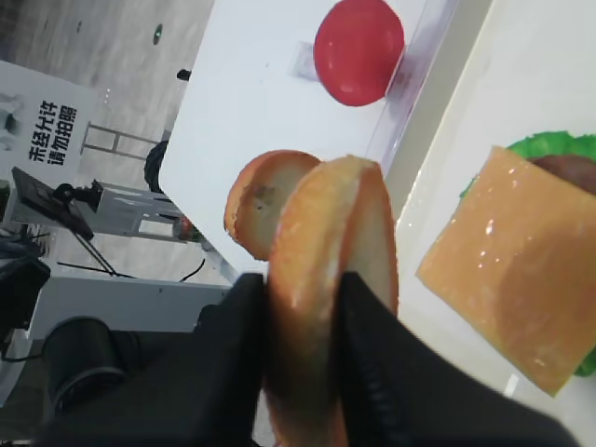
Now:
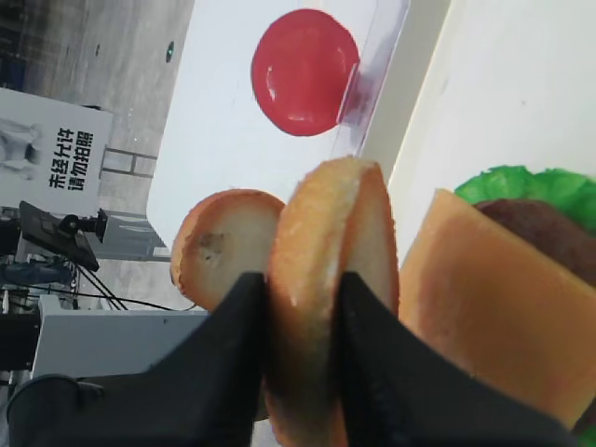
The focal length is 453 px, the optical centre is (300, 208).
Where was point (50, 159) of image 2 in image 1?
[31, 131]
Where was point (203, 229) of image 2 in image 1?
[258, 182]
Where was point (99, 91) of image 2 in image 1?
[78, 69]
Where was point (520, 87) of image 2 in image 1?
[556, 70]
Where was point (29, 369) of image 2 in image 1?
[26, 328]
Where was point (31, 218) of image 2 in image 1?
[26, 184]
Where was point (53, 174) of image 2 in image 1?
[33, 147]
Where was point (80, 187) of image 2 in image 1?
[60, 162]
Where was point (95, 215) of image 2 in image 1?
[89, 186]
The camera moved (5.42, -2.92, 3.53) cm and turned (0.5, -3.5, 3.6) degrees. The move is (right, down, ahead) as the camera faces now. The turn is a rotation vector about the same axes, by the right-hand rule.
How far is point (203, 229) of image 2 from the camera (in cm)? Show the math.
Same point in image 1: (258, 182)
Lens distortion: small
With the camera's turn undone = (258, 182) rotated by (-0.5, 3.5, -3.6) degrees = (284, 188)
Parallax in x = 284 - 203 = 81 px
Pixels from centre = 284 - 300 = -16 px
Depth = (focal length · move right - pixels from centre · move ahead) / parallax = (453 · 5.42 - (-16) · 3.53) / 81 = (2455.26 - (-56.48)) / 81 = 2511.74 / 81 = 31.0 cm
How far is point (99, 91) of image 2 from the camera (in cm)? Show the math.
Same point in image 1: (78, 69)
Lens distortion: small
With the camera's turn undone = (78, 69) rotated by (-0.5, 3.5, -3.6) degrees = (104, 90)
Parallax in x = 104 - 99 = 5 px, too small to triangulate
Depth ≈ 505.0 cm
